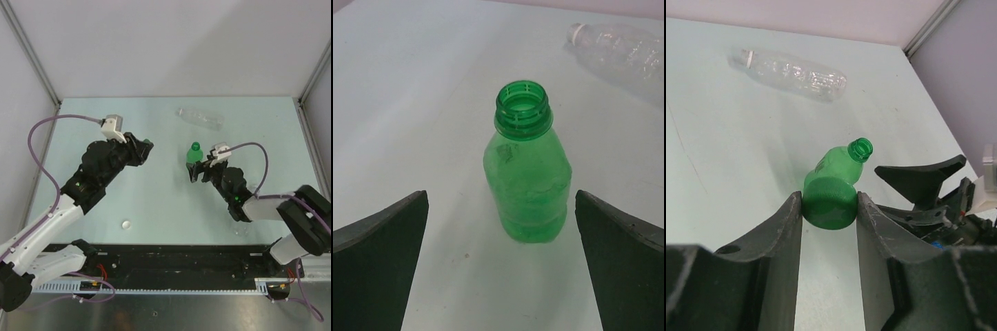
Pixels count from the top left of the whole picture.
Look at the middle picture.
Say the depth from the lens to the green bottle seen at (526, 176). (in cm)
It's about 16.3 centimetres away.
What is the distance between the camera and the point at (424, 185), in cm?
Roughly 30.6 centimetres.
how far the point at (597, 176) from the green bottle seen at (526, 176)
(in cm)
I'd say 14.5 centimetres.
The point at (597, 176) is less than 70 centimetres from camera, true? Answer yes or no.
Yes
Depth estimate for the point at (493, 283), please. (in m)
0.235 metres, roughly.
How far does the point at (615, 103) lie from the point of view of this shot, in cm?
The camera is 33.5 centimetres from the point at (615, 103).
